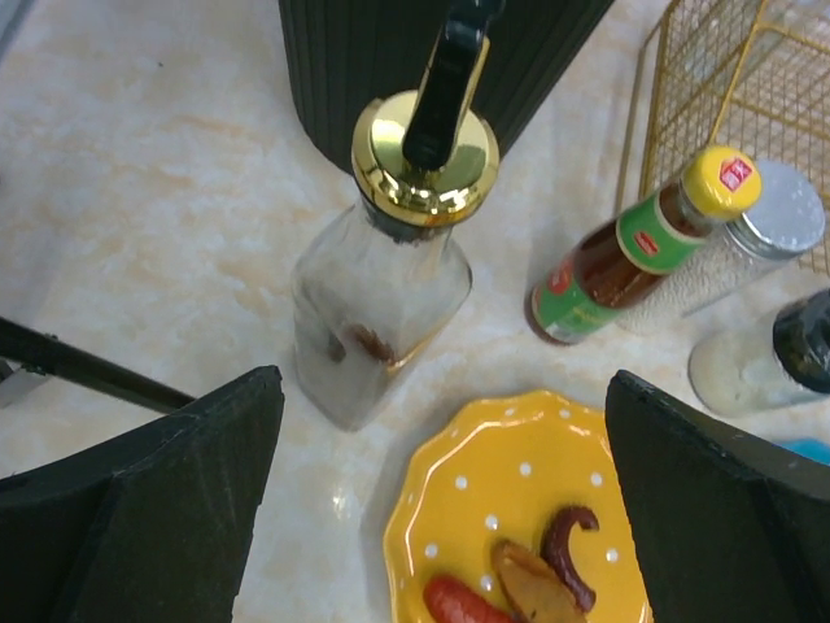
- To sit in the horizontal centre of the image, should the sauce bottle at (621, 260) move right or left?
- Left
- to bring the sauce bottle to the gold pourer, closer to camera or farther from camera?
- Closer
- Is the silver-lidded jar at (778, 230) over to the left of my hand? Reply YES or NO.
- NO
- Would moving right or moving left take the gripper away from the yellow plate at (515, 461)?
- Left
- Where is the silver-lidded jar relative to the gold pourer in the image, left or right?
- Right
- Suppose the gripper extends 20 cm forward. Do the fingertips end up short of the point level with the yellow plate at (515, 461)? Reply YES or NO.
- NO
